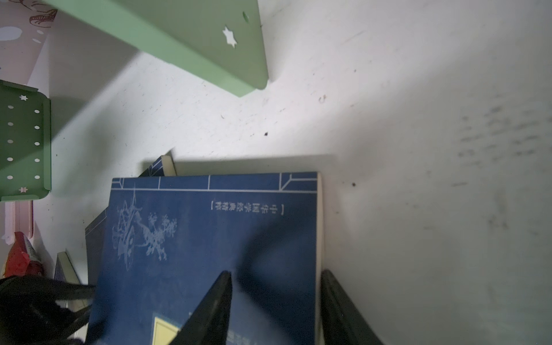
The in-plane displacement between the gripper axis and the blue book at x=188, y=228 amounts to 5.5 centimeters left and 0.3 centimeters up.
In this image, the depth of the blue book at x=188, y=228 is roughly 12.2 centimeters.
